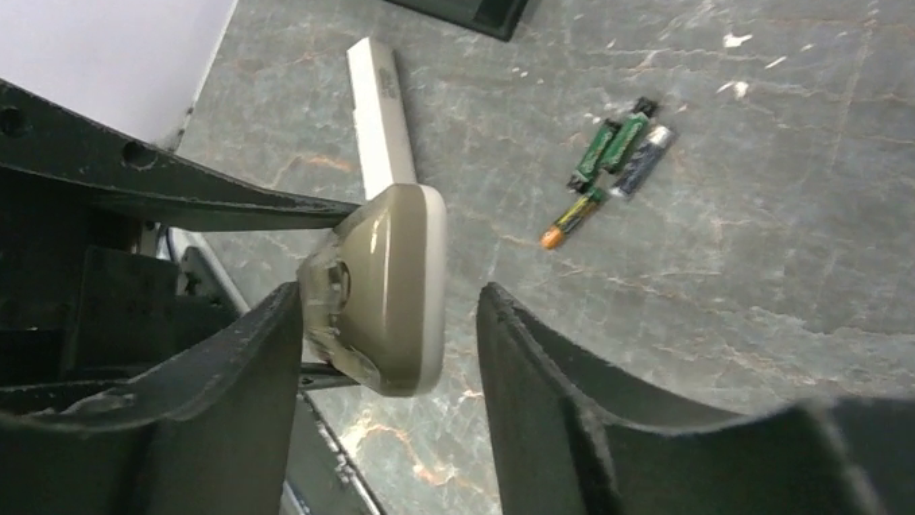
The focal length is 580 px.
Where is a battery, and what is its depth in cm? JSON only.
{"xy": [650, 151], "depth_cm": 30.1}
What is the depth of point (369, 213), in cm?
13.7
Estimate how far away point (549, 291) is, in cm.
33.2
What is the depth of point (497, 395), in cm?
11.5
